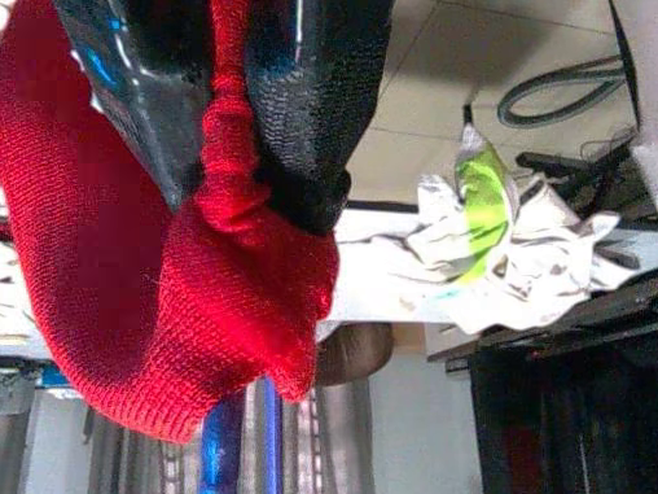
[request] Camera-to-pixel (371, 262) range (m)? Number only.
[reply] 0.897
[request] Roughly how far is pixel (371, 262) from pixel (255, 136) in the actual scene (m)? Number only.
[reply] 0.838
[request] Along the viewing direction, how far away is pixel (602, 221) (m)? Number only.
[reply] 0.842
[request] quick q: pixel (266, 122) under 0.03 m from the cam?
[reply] No.
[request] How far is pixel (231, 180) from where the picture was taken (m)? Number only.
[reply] 0.063
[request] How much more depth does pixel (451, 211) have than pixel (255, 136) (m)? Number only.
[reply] 0.715
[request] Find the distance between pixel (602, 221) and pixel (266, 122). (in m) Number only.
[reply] 0.893
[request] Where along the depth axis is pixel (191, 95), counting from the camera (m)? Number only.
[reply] 0.060
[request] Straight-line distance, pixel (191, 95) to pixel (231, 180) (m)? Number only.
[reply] 0.011
